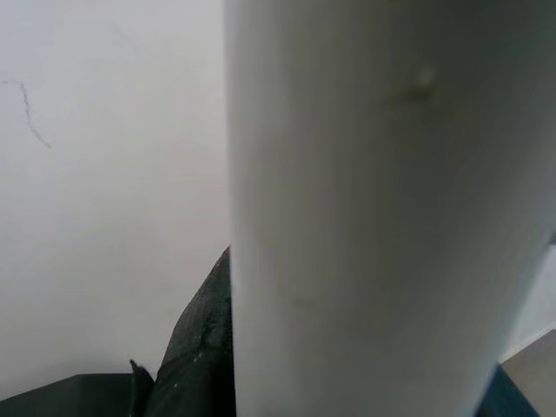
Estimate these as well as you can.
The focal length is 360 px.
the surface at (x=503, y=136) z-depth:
128 mm
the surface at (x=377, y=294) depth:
101 mm
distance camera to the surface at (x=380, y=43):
116 mm
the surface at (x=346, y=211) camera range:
109 mm
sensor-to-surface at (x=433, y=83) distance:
113 mm
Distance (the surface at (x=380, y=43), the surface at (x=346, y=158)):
40 mm
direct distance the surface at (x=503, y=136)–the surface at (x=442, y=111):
33 mm
